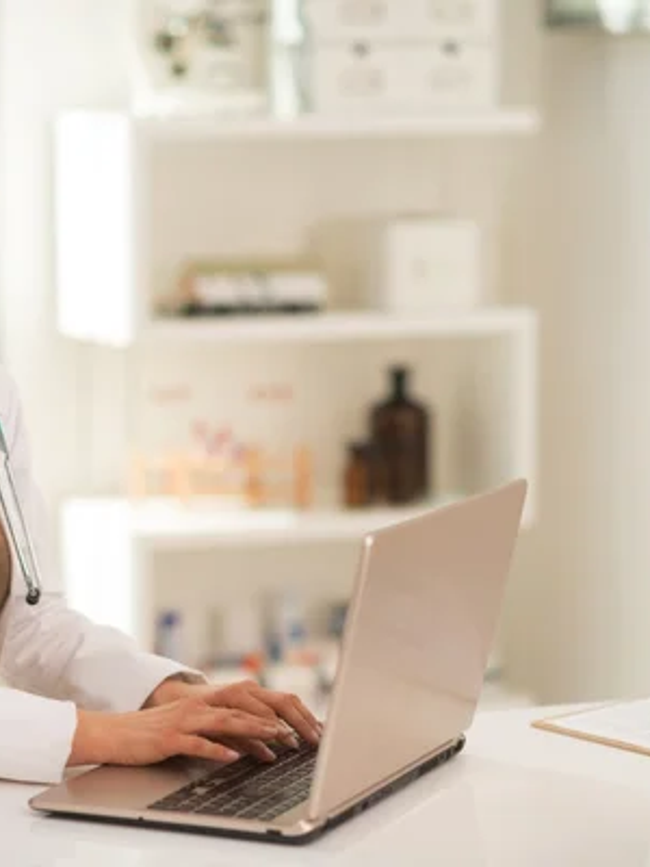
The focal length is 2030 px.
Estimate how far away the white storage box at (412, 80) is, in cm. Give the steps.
Endpoints: (306, 77), (498, 73)
Physical span ~ 34.1 cm
Span in the image = sqrt((498 - 306)**2 + (77 - 73)**2) = 192 px
Depth = focal length * physical span / span in the image = 2030 * 34.1 / 192 = 360.5 cm
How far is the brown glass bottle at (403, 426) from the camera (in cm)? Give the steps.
Endpoints: (399, 363), (399, 504)
Physical span ~ 26.3 cm
Span in the image = 504 - 363 = 141 px
Depth = focal length * physical span / span in the image = 2030 * 26.3 / 141 = 378.6 cm
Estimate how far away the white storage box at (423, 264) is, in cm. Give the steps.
Endpoints: (378, 264), (482, 264)
Physical span ~ 18.7 cm
Span in the image = 482 - 378 = 104 px
Depth = focal length * physical span / span in the image = 2030 * 18.7 / 104 = 365.0 cm
